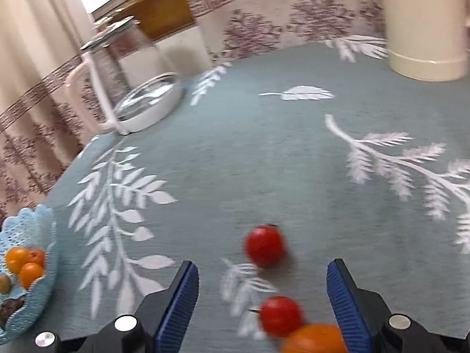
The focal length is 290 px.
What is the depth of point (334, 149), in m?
0.28
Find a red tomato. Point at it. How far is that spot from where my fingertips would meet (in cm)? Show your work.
Where the fingertips would meet: at (265, 271), depth ~ 12.9 cm
Red tomato: at (279, 313), depth ~ 16.2 cm
Ahead = object depth - fingertip depth = 16.2 - 12.9 = 3.3 cm
Right of the fingertips ~ 0.9 cm
Down from the fingertips ~ 3.6 cm
Total distance = sqrt(ahead**2 + right**2 + down**2) = sqrt(3.3**2 + 0.9**2 + 3.6**2) = 5.0 cm
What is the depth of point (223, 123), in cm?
38.1
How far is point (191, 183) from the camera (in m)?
0.31
